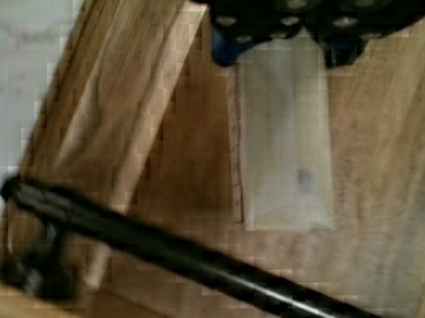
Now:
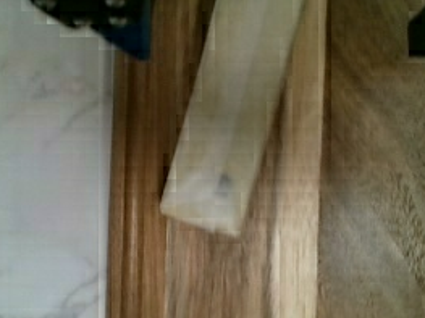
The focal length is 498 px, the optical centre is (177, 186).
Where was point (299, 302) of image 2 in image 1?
[178, 56]
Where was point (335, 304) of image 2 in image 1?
[196, 62]
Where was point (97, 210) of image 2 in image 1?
out of view
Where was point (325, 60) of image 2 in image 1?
out of view
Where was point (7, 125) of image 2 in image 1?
out of view
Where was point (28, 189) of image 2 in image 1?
out of view
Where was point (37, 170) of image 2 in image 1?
out of view
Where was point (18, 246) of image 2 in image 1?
out of view
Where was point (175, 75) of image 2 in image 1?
out of view
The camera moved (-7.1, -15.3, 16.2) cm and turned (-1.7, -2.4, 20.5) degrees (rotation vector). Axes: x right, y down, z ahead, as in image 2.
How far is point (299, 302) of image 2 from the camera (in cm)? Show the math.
In image 1: (178, 56)
Lens distortion: small
With the camera's turn undone = (178, 56) rotated by (1.7, 2.4, -20.5) degrees = (150, 45)
Parallax in y = 45 - 302 = -257 px
Pixels from centre = 45 - 186 = -141 px
Depth = (focal length * move down - pixels from centre * move ahead) / parallax = (498 * (-15.3) - (-141) * 16.2) / (-257) = (-7619.4 - (-2284.2)) / (-257) = -5335.2 / (-257) = 20.8 cm
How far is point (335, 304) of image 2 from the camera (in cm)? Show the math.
In image 1: (196, 62)
Lens distortion: small
With the camera's turn undone = (196, 62) rotated by (1.7, 2.4, -20.5) degrees = (169, 44)
Parallax in y = 44 - 304 = -260 px
Pixels from centre = 44 - 186 = -142 px
Depth = (focal length * move down - pixels from centre * move ahead) / parallax = (498 * (-15.3) - (-142) * 16.2) / (-260) = (-7619.4 - (-2300.4)) / (-260) = -5319 / (-260) = 20.5 cm
